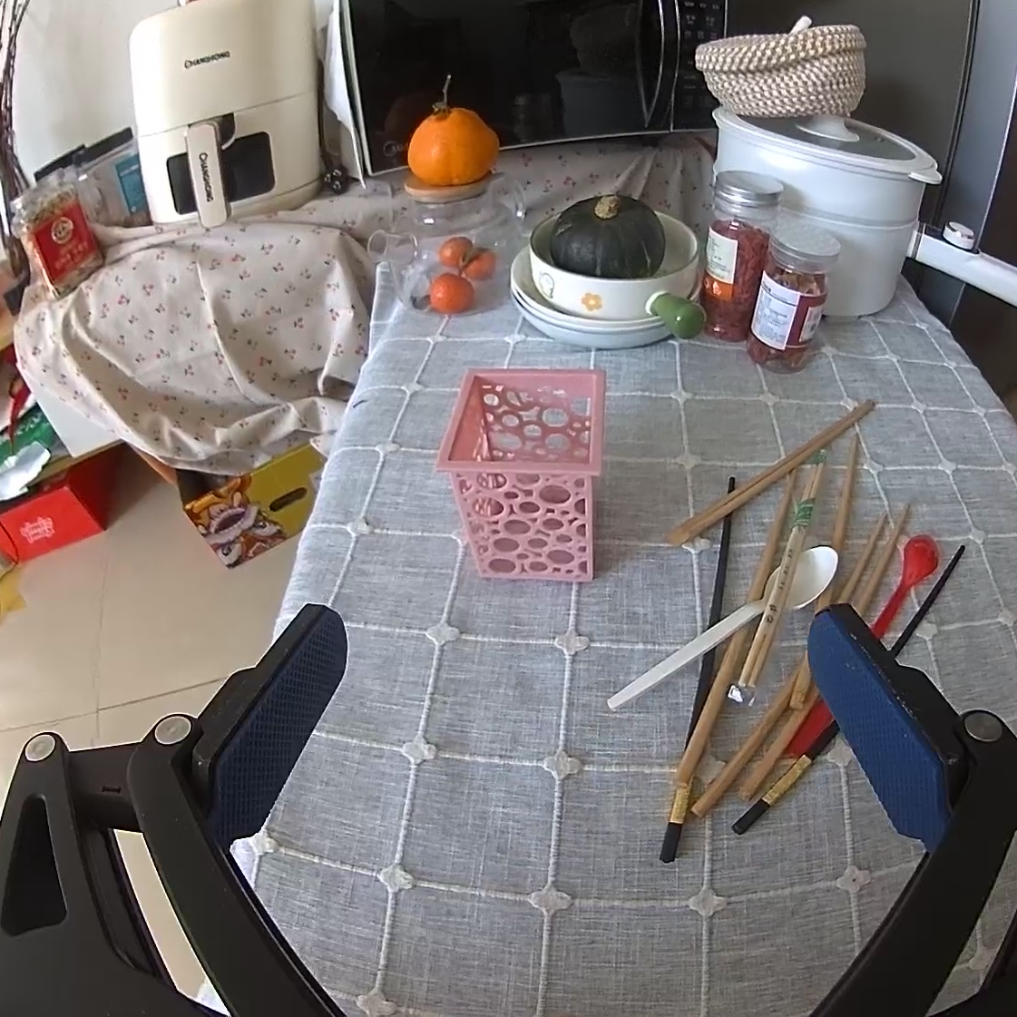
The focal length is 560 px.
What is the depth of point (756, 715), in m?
0.26
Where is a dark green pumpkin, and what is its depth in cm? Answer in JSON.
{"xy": [609, 237], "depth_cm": 43.5}
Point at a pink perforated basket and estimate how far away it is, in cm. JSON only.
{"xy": [518, 507], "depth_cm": 27.8}
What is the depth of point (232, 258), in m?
0.51
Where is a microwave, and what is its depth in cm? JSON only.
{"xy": [563, 40], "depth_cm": 50.3}
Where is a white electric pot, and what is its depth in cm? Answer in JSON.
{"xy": [851, 175], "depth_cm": 40.2}
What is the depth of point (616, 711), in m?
0.27
